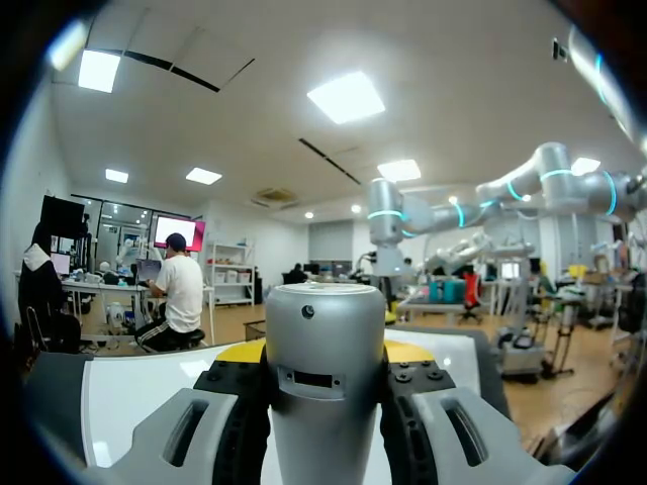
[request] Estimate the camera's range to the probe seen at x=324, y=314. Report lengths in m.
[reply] 0.071
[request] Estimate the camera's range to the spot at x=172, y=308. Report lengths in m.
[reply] 1.258
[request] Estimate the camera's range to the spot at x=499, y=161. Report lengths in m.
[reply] 2.306
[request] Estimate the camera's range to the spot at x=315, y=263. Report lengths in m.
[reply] 6.059
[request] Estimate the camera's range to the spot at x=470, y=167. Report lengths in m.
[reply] 2.739
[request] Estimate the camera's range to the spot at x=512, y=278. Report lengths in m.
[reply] 3.175
